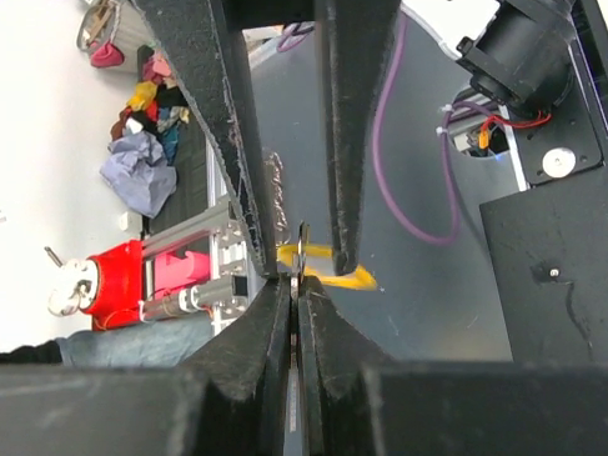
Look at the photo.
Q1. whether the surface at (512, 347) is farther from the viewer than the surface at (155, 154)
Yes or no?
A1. no

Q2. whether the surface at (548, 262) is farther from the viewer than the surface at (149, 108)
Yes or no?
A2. no

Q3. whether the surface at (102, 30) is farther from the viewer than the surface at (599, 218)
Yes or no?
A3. yes

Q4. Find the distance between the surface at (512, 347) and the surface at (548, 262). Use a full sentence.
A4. The estimated distance from the surface at (548, 262) to the surface at (512, 347) is 0.09 m.

